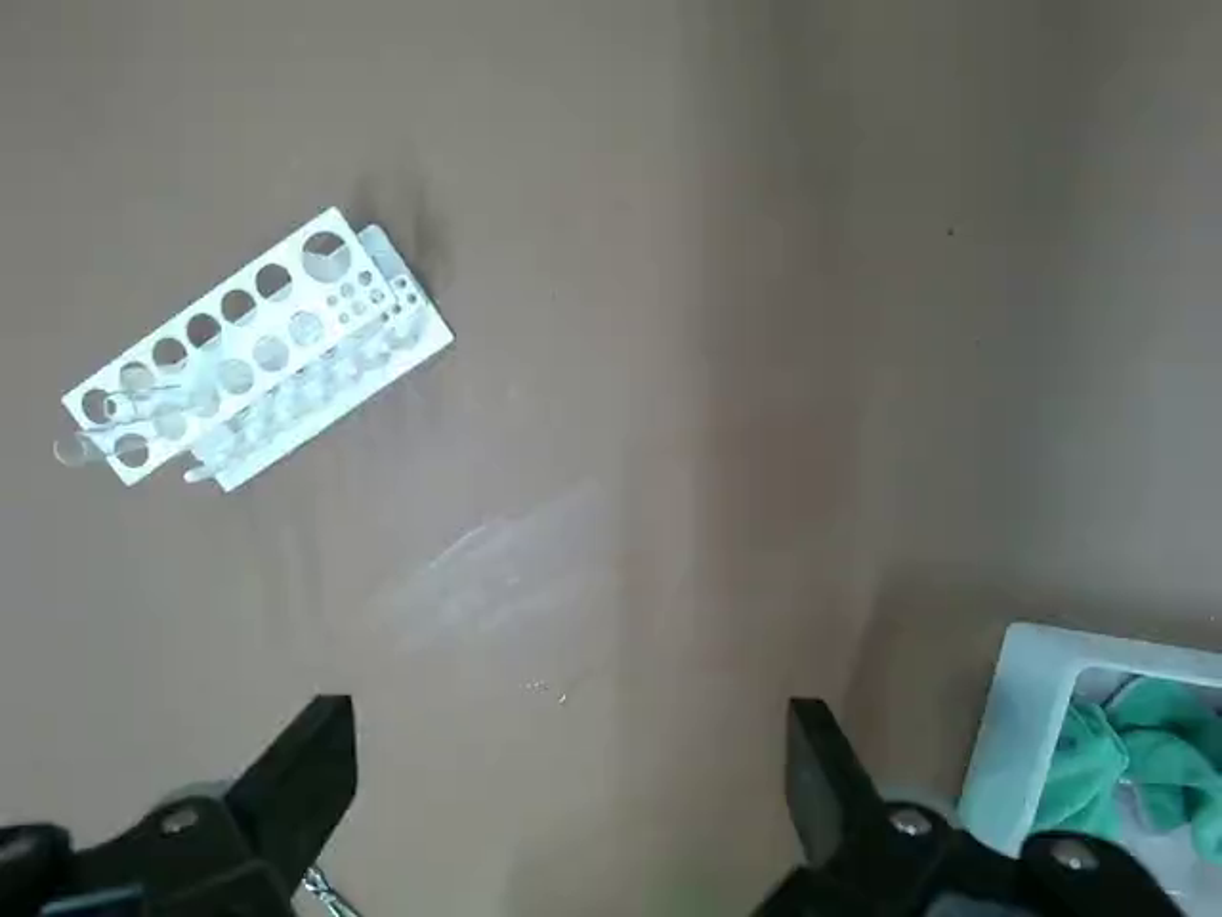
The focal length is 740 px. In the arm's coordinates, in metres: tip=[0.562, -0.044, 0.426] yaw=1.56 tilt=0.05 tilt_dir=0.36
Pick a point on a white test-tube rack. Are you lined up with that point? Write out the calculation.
White test-tube rack: pixel (329, 316)
Going straight down, the gripper lands at: (603, 439)
Gap right in the image ≈ -0.168 m
Gap up in the image ≈ 0.092 m
Image right, in the arm's axes = (cos(yaw), sin(yaw)) = (cos(1.56), sin(1.56)) = (0.011, 1.000)
Image up, in the arm's axes = (-sin(yaw), cos(yaw)) = (-1.000, 0.011)
Move = gap right · image right + gap up · image up = -0.168 · (0.011, 1.000) + 0.092 · (-1.000, 0.011) = (-0.094, -0.167) m
New position = tip + move = (0.562, -0.044) + (-0.094, -0.167) = (0.468, -0.211) m
Length of the move = √((-0.094)² + (-0.167)²) = 0.192 m
Lined up (within 0.02 m)? 0.192 ≥ 0.02, so no
